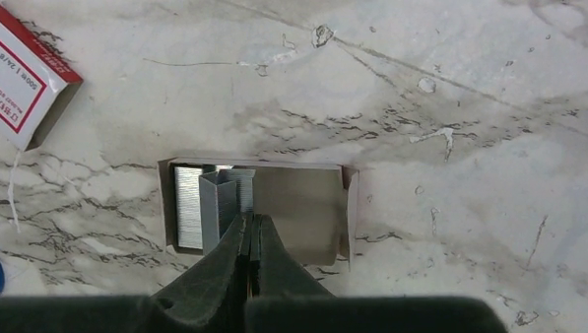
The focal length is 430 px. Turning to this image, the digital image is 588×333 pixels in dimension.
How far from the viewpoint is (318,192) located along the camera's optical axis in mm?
169

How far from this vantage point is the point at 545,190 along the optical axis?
16.0cm

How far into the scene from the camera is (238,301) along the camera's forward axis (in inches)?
3.10

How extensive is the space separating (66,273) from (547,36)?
221mm

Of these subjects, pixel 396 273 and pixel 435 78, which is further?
pixel 396 273

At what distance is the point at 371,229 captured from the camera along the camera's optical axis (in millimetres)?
172

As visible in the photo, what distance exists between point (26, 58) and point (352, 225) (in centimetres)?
14.3

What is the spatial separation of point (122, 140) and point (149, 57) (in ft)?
0.12

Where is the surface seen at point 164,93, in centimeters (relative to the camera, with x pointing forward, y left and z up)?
(16.7, 5.1, 2.9)

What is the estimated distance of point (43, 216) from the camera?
191mm

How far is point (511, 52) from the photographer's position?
0.15 m

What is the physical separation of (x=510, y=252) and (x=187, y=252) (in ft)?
0.43

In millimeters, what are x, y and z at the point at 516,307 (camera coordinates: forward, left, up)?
(174, -89, -56)

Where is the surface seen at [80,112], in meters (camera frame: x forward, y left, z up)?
(0.174, 0.090, 0.023)

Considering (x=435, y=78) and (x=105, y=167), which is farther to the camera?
(x=105, y=167)

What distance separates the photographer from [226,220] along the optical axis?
5.57 inches

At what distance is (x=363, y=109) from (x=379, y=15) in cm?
3.3

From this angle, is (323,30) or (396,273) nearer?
(323,30)

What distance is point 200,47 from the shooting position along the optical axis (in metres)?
0.16

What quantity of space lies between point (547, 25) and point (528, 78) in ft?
0.06

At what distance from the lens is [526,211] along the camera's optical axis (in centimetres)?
16.3
